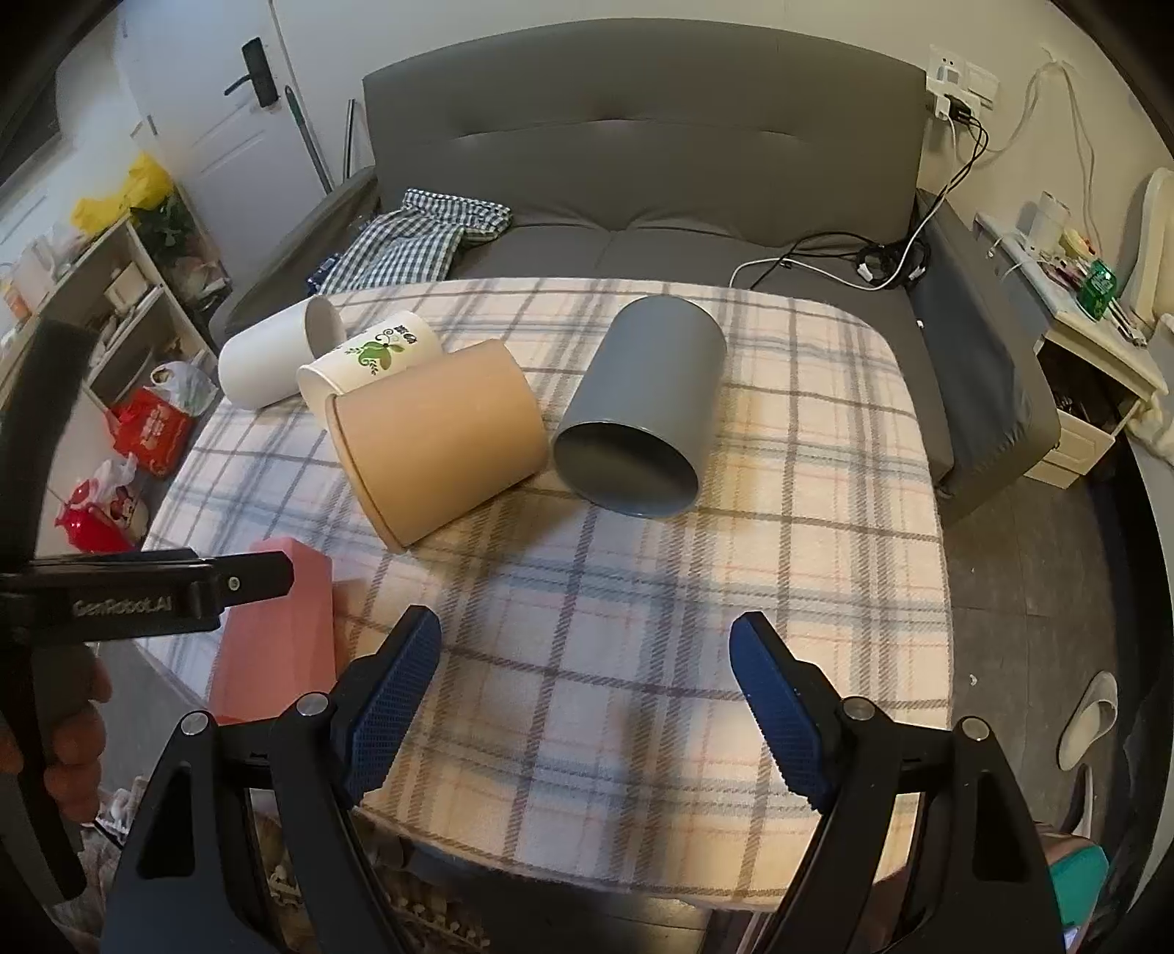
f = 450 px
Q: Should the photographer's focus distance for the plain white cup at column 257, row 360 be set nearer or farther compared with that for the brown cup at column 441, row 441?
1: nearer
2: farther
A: 2
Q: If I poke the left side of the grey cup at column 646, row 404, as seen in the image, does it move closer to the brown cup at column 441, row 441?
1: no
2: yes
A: 1
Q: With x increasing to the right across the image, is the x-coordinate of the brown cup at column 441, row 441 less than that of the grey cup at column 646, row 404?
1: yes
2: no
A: 1
